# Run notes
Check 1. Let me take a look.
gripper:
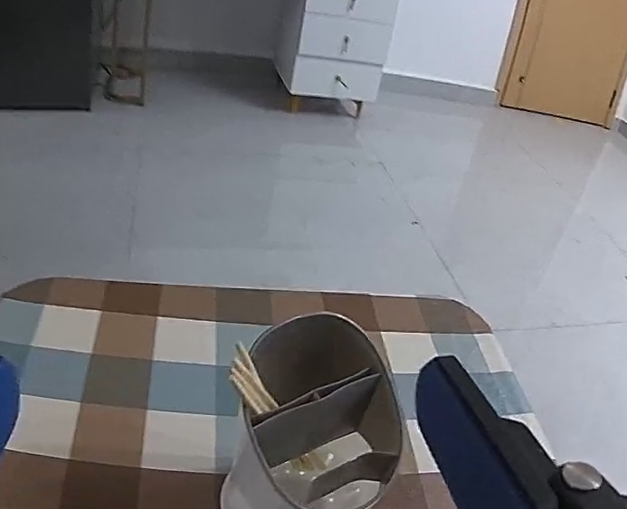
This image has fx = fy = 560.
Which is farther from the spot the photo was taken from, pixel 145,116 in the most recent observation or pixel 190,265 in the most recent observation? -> pixel 145,116 in the most recent observation
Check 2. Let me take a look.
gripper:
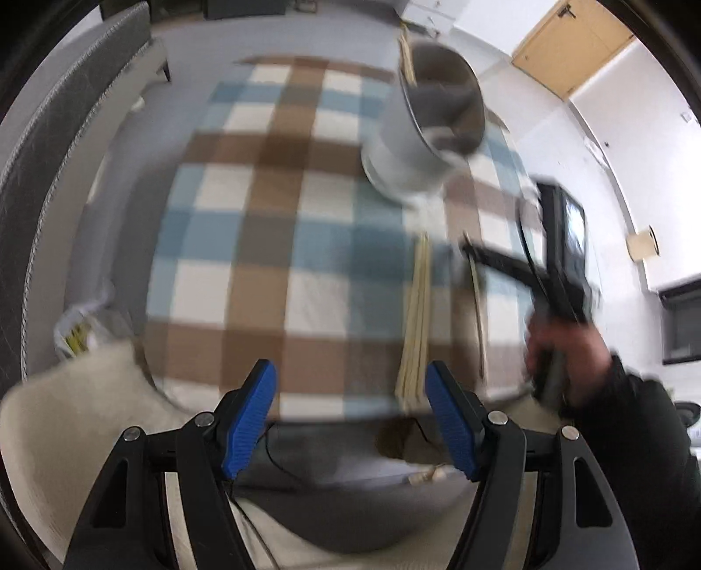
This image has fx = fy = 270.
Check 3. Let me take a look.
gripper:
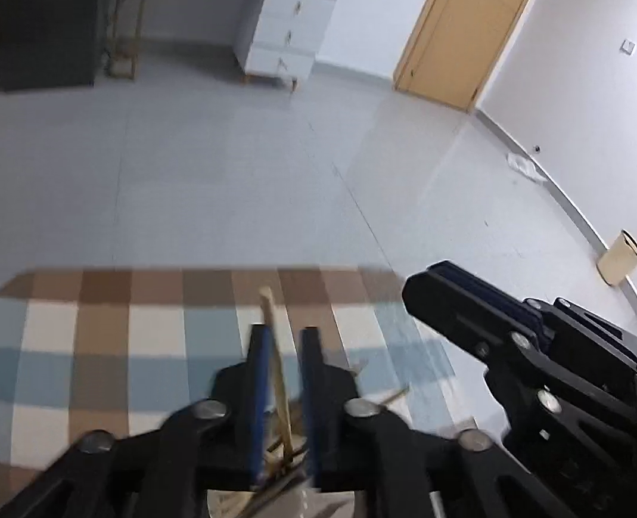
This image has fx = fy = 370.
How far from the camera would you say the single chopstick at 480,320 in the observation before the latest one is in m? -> 0.32
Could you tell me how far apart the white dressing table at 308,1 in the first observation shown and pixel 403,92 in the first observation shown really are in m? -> 0.92
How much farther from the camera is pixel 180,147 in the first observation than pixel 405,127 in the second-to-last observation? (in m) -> 1.44
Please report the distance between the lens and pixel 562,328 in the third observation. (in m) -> 0.12
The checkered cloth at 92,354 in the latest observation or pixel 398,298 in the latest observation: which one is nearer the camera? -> checkered cloth at 92,354 in the latest observation
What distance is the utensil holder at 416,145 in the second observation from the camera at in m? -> 0.22
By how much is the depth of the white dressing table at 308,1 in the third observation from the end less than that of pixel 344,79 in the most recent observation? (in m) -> 0.48
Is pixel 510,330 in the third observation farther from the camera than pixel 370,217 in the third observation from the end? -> No
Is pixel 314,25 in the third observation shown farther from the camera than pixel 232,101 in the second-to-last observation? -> Yes
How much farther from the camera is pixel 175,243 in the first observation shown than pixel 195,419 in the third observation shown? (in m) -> 1.20
